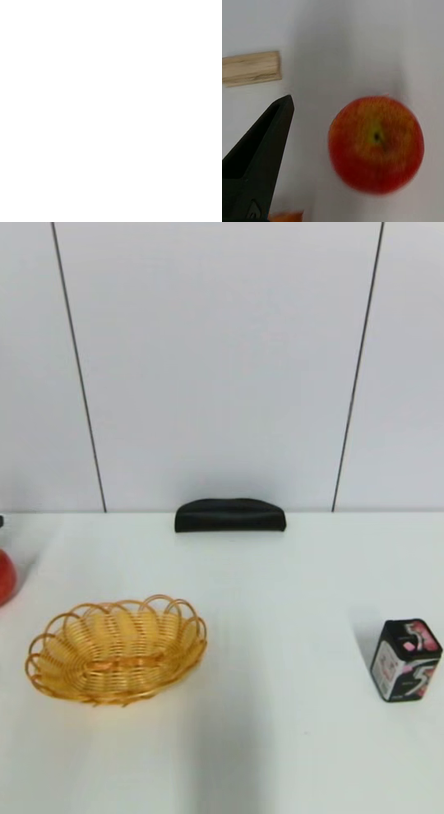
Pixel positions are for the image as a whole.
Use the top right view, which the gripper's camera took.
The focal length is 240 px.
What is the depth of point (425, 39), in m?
0.297
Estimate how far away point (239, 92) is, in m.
0.263
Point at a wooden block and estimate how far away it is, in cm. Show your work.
Position in the image: (250, 68)
Edges: (247, 53), (252, 84)
Apparent span = √((252 - 247)² + (84 - 53)²) = 31 px
Actual span ≈ 3.4 cm
Distance = focal length · actual span / apparent span = 240 · 3.4 / 31 = 26.3 cm
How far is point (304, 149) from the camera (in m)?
0.243
